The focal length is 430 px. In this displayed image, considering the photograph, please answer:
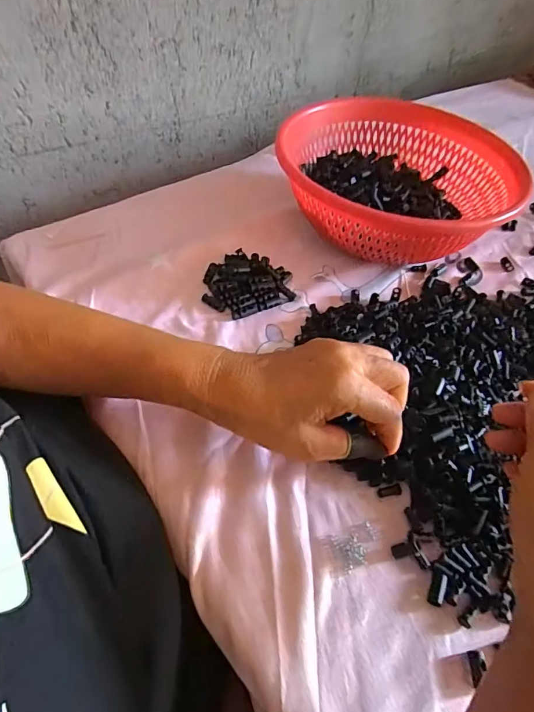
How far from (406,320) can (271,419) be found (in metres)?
0.199

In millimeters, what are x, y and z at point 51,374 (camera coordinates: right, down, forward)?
(-146, 12, 296)

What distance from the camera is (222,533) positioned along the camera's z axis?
29.2 cm

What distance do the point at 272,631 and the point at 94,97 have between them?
0.738 meters

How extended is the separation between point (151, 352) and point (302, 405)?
10.5 cm

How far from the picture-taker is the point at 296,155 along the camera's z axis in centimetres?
50.2

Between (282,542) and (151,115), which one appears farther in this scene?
(151,115)

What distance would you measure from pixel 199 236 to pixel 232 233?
0.119 feet

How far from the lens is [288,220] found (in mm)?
500

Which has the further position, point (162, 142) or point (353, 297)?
point (162, 142)

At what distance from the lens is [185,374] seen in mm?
276

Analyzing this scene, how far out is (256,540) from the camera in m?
0.292

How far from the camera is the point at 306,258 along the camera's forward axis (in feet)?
1.552

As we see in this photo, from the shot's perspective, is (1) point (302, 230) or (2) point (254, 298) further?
(1) point (302, 230)

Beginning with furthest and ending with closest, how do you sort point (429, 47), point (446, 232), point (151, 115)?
1. point (429, 47)
2. point (151, 115)
3. point (446, 232)

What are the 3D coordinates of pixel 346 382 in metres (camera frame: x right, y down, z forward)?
(0.048, 0.016, 0.260)

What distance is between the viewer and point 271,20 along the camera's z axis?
72.2 centimetres

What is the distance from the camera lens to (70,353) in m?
0.286

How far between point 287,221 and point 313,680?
423 mm

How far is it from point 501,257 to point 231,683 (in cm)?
49.2

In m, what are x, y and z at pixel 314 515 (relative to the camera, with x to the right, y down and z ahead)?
(0.033, 0.112, 0.305)

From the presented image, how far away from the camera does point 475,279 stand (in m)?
0.467

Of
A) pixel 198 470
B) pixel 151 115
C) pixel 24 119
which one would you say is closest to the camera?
pixel 198 470
